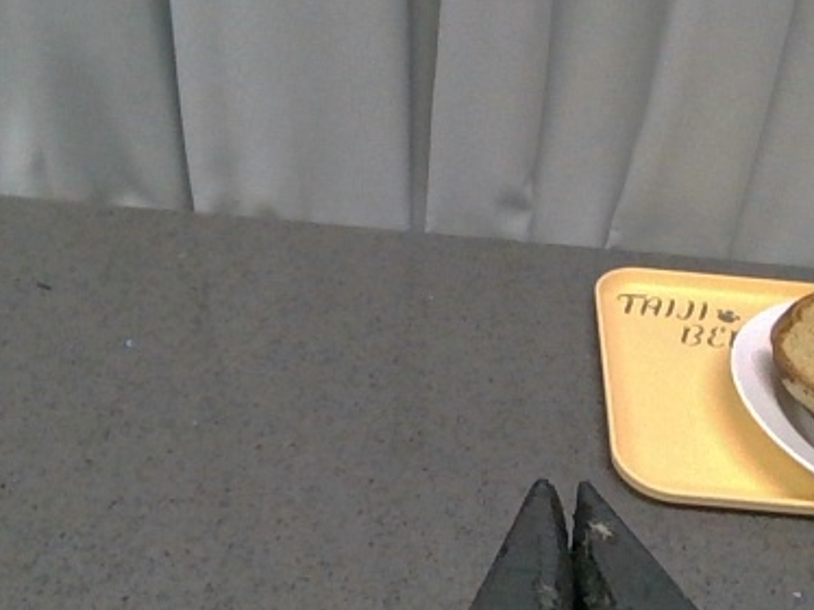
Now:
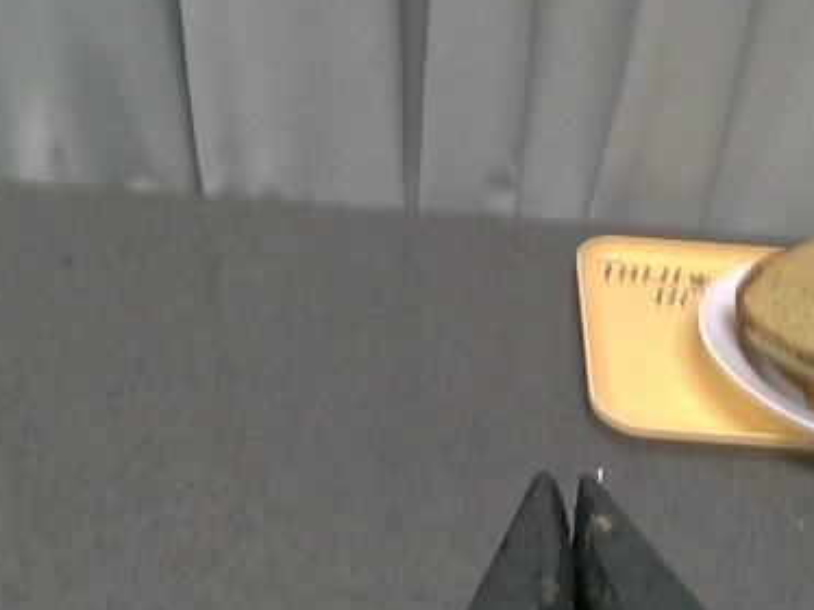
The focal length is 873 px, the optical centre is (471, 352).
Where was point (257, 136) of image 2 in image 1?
[253, 152]
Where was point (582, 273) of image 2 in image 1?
[601, 309]
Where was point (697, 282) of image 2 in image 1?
[726, 320]
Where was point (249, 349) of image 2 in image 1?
[237, 391]
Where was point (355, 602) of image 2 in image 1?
out of view
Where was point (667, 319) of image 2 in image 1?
[694, 362]
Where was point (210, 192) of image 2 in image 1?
[201, 210]
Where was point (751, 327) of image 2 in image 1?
[791, 379]
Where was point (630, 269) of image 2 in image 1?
[652, 304]
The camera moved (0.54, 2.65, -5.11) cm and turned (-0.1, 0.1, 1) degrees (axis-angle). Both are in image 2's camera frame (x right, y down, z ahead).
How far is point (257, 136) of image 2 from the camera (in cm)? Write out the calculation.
Match in image 1: (253, 152)
Lens distortion: small
With the camera's turn undone = (253, 152) rotated by (0.1, -0.1, -1) degrees = (248, 154)
Parallax in y = 154 - 136 = 18 px
Pixels from centre = 154 - 352 = -198 px
Depth = (focal length · move down - pixels from centre · move ahead) / parallax = (873 · 2.65 - (-198) · (-5.11)) / 18 = (2313.45 - 1011.78) / 18 = 1301.67 / 18 = 72.3 cm
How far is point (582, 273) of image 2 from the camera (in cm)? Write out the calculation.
Match in image 1: (601, 309)
Lens distortion: small
With the camera's turn undone = (601, 309) rotated by (0.1, -0.1, -1) degrees = (599, 305)
Parallax in y = 305 - 273 = 32 px
Pixels from centre = 305 - 352 = -47 px
Depth = (focal length · move down - pixels from centre · move ahead) / parallax = (873 · 2.65 - (-47) · (-5.11)) / 32 = (2313.45 - 240.17) / 32 = 2073.28 / 32 = 64.8 cm
